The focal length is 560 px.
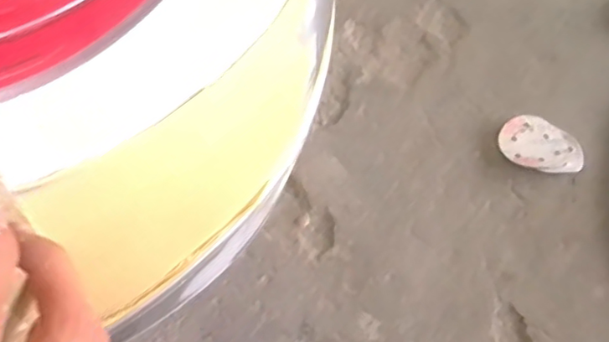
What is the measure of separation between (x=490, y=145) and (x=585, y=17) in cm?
42.8

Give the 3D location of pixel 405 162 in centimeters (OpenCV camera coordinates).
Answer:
(18.1, -1.6, 99.5)

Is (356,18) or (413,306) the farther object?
(356,18)

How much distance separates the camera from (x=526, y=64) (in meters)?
1.120

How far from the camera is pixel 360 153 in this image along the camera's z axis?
3.304 feet

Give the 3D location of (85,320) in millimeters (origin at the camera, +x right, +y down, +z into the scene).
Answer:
(-83, 57, 211)

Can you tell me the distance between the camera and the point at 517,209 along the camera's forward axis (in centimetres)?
94.9

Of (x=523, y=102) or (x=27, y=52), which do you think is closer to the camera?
(x=27, y=52)

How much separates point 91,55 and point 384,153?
2.619 ft

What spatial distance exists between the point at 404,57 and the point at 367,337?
0.572m

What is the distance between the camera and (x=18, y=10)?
203mm

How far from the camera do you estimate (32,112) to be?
225 millimetres

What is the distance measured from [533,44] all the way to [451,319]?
62.7 cm

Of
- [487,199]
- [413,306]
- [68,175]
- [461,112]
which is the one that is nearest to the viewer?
[68,175]

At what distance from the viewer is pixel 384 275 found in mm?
889

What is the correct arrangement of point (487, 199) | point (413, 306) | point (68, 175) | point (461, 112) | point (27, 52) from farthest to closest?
point (461, 112), point (487, 199), point (413, 306), point (68, 175), point (27, 52)

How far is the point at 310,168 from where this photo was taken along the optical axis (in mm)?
991

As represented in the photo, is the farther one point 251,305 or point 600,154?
point 600,154

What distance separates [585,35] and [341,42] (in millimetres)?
516

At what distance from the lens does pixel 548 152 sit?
98.4 cm

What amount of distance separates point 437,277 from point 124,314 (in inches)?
24.38

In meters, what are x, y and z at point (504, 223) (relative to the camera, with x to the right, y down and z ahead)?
(0.336, 0.088, 0.935)

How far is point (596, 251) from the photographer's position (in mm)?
903
